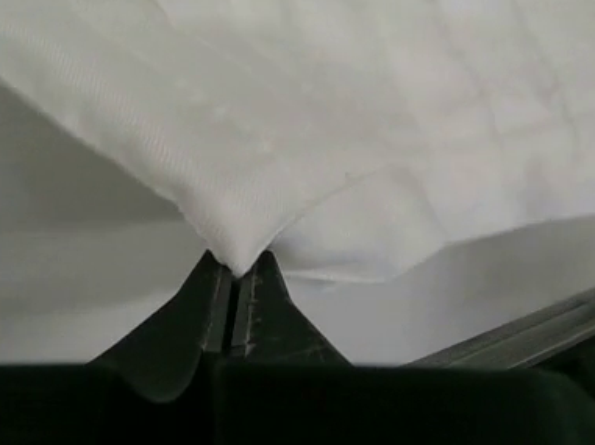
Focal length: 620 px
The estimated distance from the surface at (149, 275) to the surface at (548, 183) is 7.0 inches.
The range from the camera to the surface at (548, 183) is 9.6 inches.
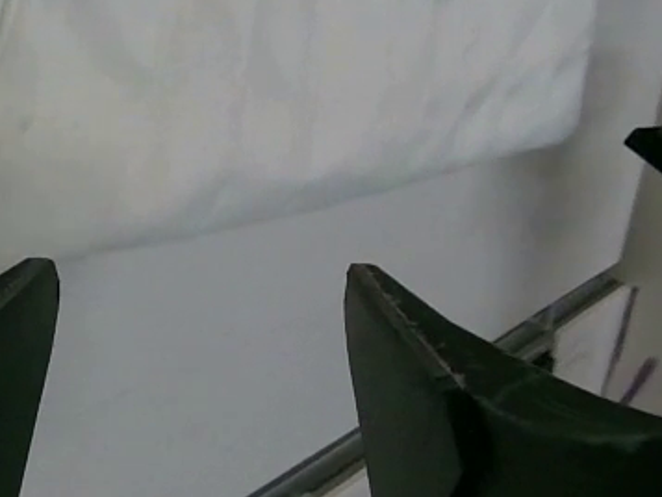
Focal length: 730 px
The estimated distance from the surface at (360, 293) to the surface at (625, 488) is 3.4 inches.
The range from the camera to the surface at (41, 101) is 7.8 inches.
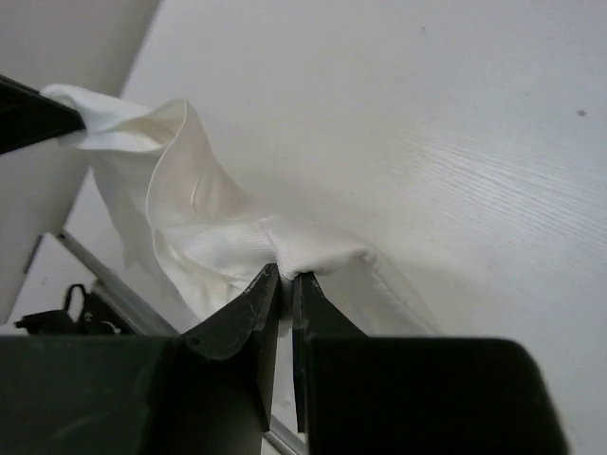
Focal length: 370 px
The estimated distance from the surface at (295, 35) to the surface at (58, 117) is 15.4 inches.
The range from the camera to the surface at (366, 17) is 19.5 inches.
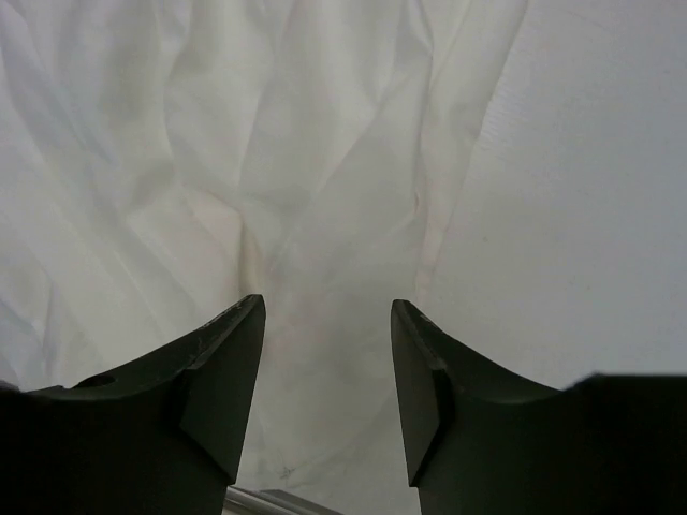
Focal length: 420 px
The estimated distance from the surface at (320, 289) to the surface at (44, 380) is 9.1 inches.
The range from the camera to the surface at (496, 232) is 11.0 inches.
